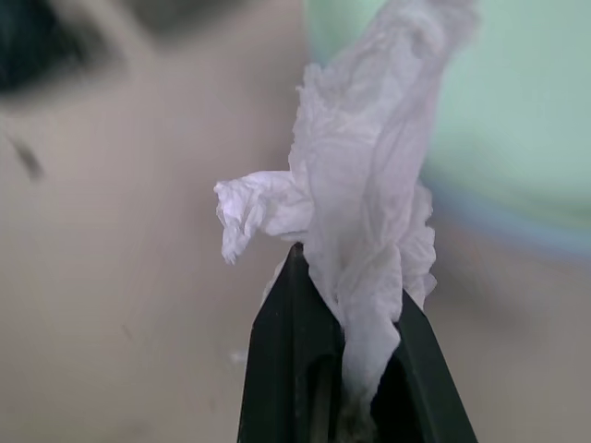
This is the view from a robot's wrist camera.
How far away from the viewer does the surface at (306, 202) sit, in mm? 84
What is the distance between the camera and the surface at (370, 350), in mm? 61
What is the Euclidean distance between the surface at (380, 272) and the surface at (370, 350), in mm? 14
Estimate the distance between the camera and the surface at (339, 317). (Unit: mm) 66
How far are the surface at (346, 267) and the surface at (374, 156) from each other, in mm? 23
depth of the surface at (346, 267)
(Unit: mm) 69
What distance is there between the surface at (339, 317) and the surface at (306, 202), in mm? 29
